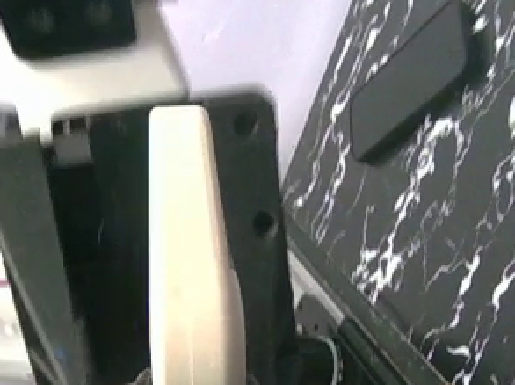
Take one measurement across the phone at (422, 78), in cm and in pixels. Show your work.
Actual size ≈ 14.9 cm
Edge pixels: (352, 153), (474, 24)
Size in pixels = sqrt((474 - 352)^2 + (153 - 24)^2) = 178 px
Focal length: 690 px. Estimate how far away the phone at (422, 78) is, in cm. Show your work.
Distance = focal length * actual size / size in pixels = 690 * 14.9 / 178 = 57.8 cm
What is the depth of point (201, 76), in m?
0.76
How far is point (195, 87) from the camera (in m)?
0.77
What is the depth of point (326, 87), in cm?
72.9
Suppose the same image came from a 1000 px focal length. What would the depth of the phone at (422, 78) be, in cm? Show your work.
Distance = focal length * actual size / size in pixels = 1000 * 14.9 / 178 = 83.7 cm
